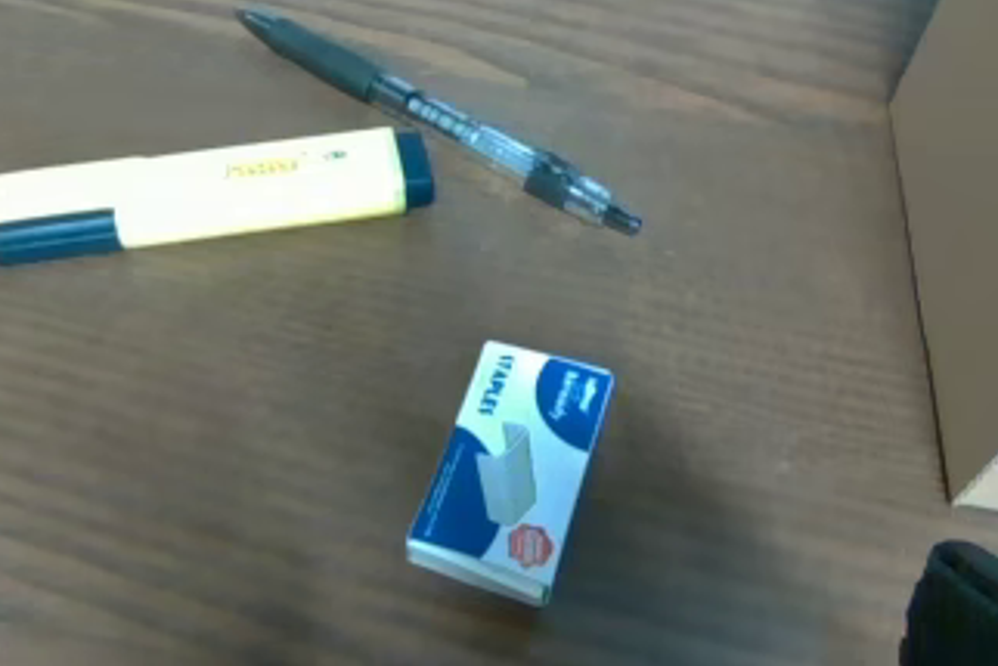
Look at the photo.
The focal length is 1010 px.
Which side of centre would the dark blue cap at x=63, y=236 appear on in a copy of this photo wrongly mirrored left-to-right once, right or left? right
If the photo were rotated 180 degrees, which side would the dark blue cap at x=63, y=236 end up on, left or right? right
